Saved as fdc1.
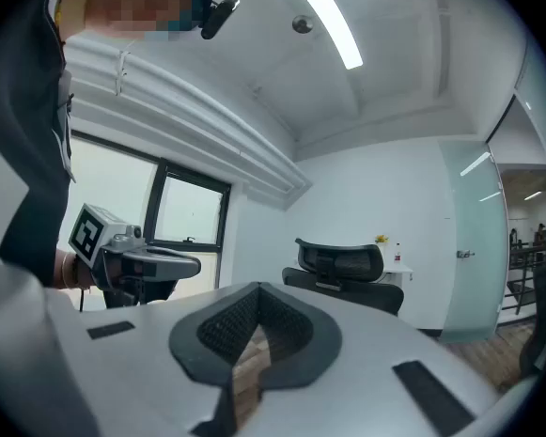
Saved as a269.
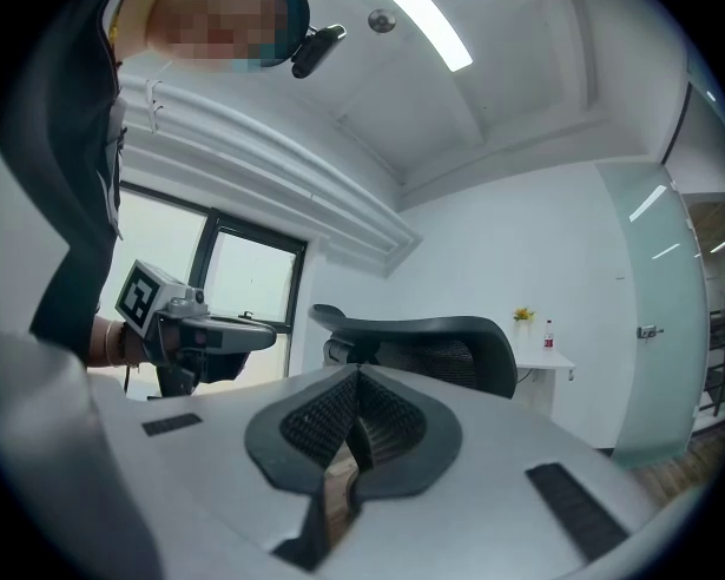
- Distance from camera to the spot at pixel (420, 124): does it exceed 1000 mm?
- yep
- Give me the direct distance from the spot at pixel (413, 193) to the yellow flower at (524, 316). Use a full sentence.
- The vector from the spot at pixel (413, 193) to the yellow flower at (524, 316) has a length of 2083 mm.
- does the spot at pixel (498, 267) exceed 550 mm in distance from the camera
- yep
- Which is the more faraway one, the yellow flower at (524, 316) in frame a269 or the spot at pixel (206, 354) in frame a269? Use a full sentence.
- Between the yellow flower at (524, 316) in frame a269 and the spot at pixel (206, 354) in frame a269, the one lying at greater depth is the yellow flower at (524, 316) in frame a269.
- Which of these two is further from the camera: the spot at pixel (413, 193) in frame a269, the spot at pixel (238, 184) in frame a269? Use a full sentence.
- From the camera's viewpoint, the farther of the spot at pixel (413, 193) in frame a269 and the spot at pixel (238, 184) in frame a269 is the spot at pixel (413, 193) in frame a269.
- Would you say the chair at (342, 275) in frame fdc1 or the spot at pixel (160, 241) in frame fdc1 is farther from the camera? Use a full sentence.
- Between the chair at (342, 275) in frame fdc1 and the spot at pixel (160, 241) in frame fdc1, the object deeper in the scene is the spot at pixel (160, 241) in frame fdc1.
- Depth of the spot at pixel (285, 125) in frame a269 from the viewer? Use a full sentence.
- The spot at pixel (285, 125) in frame a269 has a depth from the camera of 1335 mm.
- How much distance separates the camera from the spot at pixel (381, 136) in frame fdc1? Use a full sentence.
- Relative to the camera, the spot at pixel (381, 136) in frame fdc1 sits at a depth of 1803 mm.
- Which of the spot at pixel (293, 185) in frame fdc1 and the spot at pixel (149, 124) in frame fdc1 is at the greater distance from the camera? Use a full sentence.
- Comparing the spot at pixel (293, 185) in frame fdc1 with the spot at pixel (149, 124) in frame fdc1, the object at greater depth is the spot at pixel (293, 185) in frame fdc1.
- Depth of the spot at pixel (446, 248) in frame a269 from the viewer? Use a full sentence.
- The z-distance from the camera to the spot at pixel (446, 248) in frame a269 is 1795 mm.
